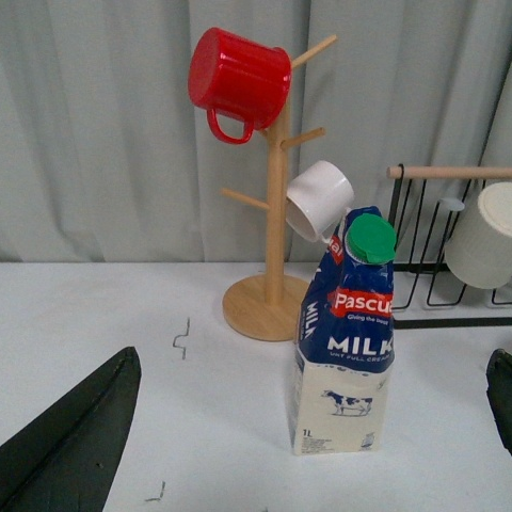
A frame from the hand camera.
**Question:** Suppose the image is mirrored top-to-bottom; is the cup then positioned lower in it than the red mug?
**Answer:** No

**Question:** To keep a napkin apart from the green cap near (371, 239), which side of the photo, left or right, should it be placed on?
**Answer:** Left

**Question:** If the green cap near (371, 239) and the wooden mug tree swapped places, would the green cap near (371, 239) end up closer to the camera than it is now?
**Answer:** No

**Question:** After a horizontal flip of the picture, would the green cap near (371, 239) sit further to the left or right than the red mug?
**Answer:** Left

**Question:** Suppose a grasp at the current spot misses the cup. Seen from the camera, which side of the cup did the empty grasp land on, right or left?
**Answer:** Left

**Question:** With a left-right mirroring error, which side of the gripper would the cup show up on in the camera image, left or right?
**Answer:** Left

